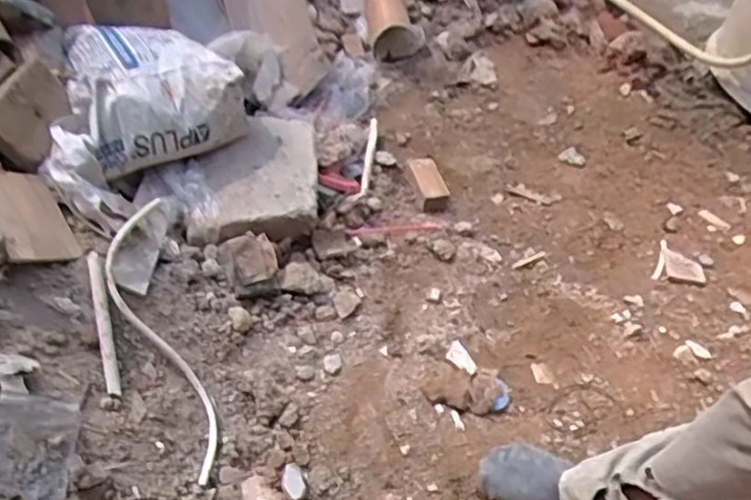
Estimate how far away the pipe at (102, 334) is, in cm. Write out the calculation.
Endpoints: (93, 251), (115, 399)
Real size ≈ 18.9 cm
Size in the image = √((115 - 93)² + (399 - 251)²) = 150 px
Focal length ≈ 660 px
Distance from the camera = focal length × real size / size in the image = 660 × 18.9 / 150 = 83.2 cm
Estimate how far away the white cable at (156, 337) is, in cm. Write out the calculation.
Endpoints: (131, 216), (202, 488)
Real size ≈ 37.3 cm
Size in the image = √((202 - 131)² + (488 - 216)²) = 281 px
Distance from the camera = focal length × real size / size in the image = 660 × 37.3 / 281 = 87.6 cm
